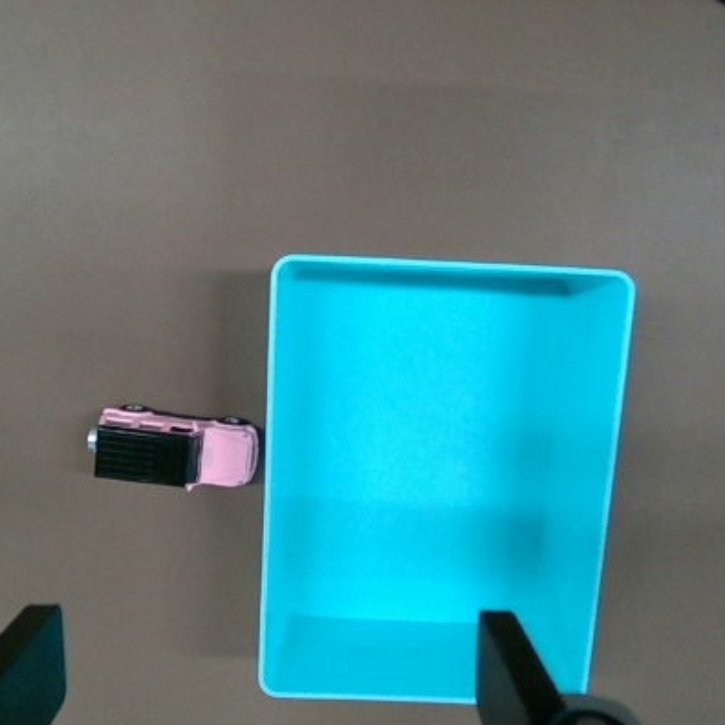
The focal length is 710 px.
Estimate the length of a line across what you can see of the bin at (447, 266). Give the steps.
True size ≈ 26.4 cm
Edge pixels: (266, 475), (612, 488)
Apparent size = sqrt((612 - 266)^2 + (488 - 475)^2) = 346 px
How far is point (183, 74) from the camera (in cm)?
52.9
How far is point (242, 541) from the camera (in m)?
0.590
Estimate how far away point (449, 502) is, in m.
0.584
